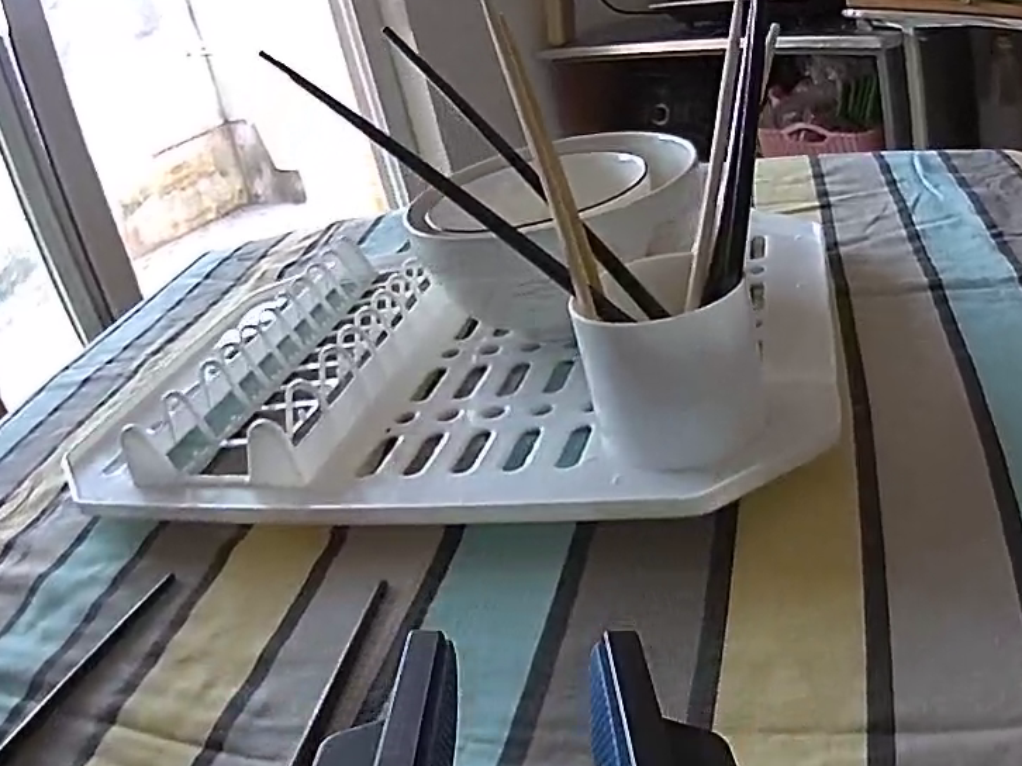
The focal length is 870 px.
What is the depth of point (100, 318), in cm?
129.5
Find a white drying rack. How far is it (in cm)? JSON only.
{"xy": [345, 396], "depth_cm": 41.4}
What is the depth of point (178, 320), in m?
0.656
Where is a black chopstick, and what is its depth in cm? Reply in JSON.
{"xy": [532, 249], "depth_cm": 32.0}
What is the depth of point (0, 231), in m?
1.185
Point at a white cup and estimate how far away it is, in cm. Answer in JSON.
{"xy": [673, 383], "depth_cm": 29.9}
